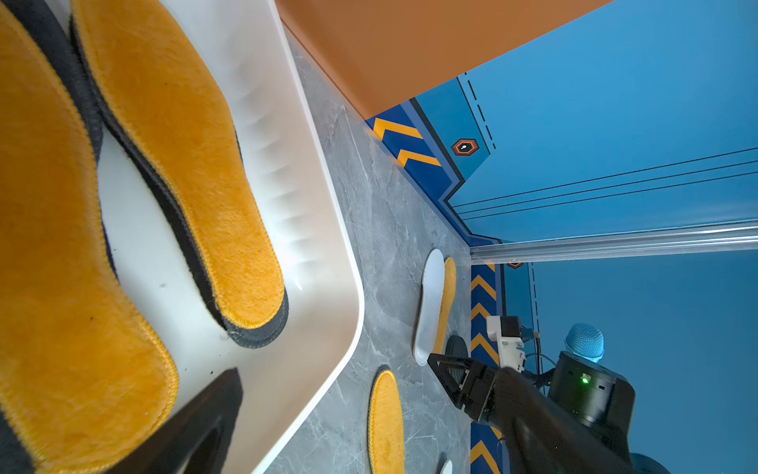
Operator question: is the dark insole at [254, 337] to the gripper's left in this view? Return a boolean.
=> true
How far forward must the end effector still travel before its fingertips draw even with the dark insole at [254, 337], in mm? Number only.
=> 91
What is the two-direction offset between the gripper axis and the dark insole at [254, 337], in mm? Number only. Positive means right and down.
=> (-93, 77)
